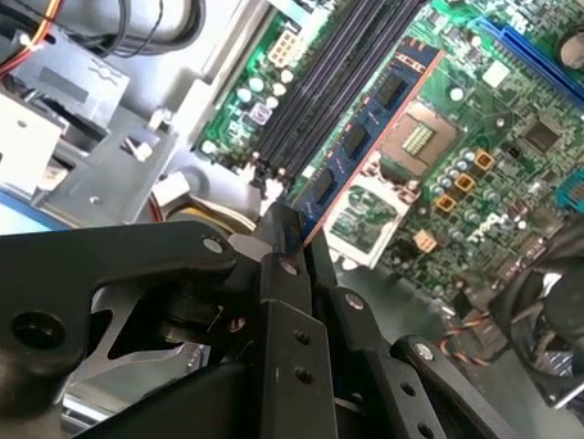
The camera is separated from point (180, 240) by 10.5 centimetres.
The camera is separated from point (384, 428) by 8.2 centimetres.
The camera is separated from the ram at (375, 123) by 14.2 centimetres.
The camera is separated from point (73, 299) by 7.5 centimetres.
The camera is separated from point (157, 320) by 10.3 centimetres.
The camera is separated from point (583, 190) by 34.7 centimetres.
